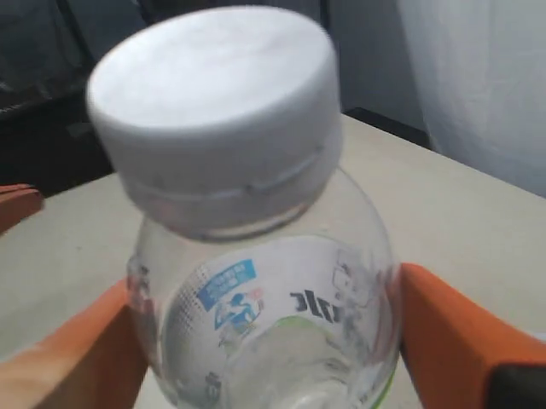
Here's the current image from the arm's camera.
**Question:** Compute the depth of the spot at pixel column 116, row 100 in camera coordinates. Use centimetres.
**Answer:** 6.6

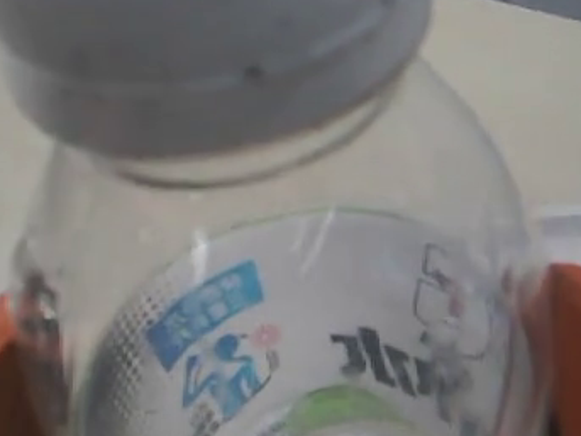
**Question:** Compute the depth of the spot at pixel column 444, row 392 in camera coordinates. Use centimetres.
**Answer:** 9.1

